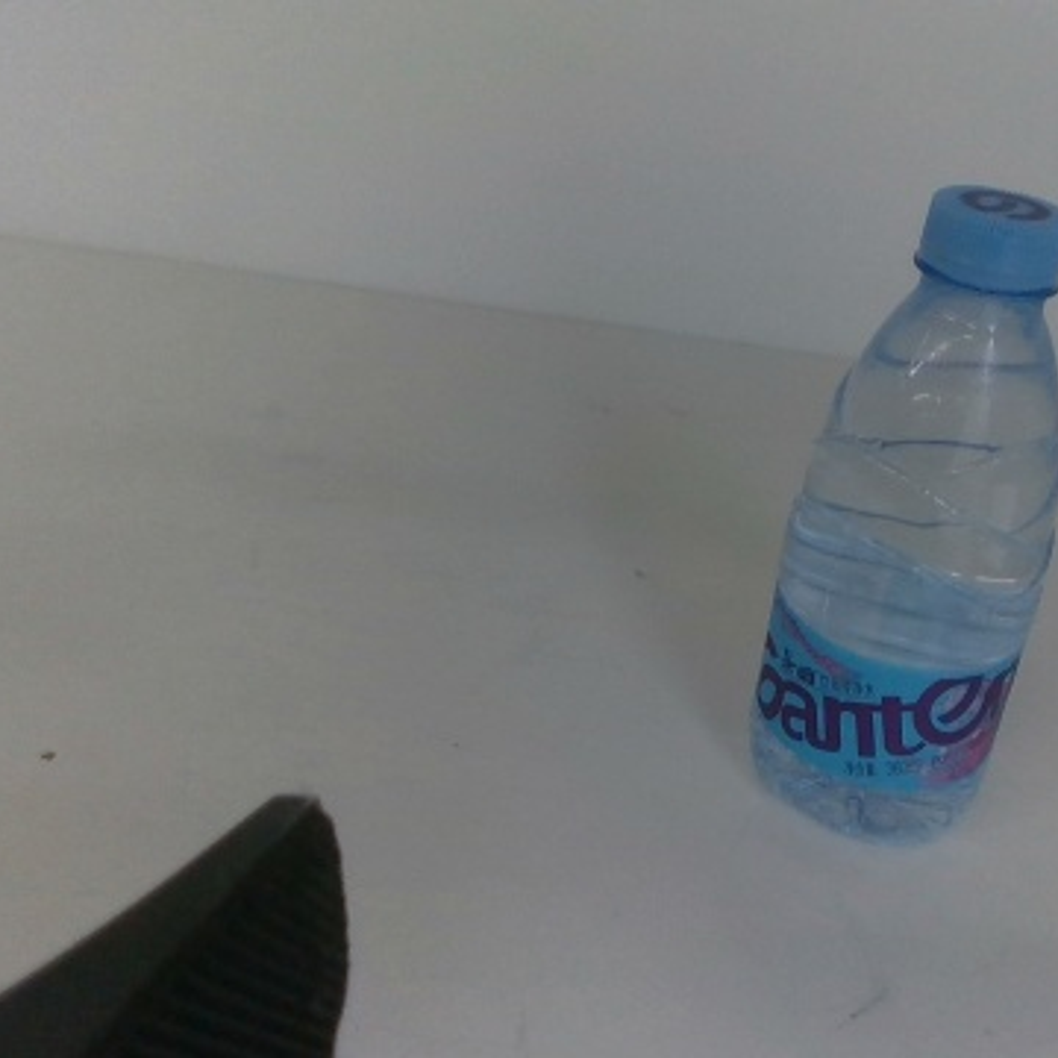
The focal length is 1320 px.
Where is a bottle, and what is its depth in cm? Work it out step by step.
Pixel: (921, 524)
Edges: (807, 482), (1050, 543)
Apparent size = √((1050 − 807)² + (543 − 482)²) = 251 px
Real size ≈ 5.8 cm
Distance from the camera = focal length × real size / apparent size = 1320 × 5.8 / 251 = 30.5 cm
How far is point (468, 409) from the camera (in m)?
0.541
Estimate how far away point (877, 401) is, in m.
0.297
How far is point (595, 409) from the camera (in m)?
0.557
